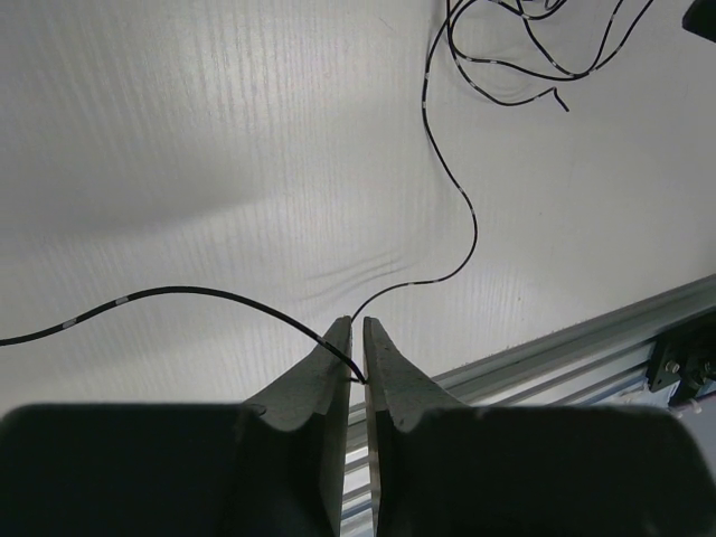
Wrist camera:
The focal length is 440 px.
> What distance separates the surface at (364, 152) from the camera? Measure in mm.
Roughly 210 mm.
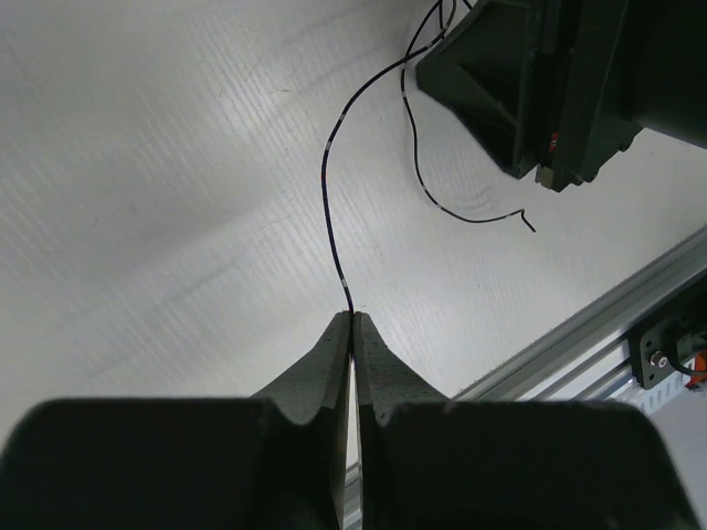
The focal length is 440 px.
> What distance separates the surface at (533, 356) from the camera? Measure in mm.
Roughly 319 mm.
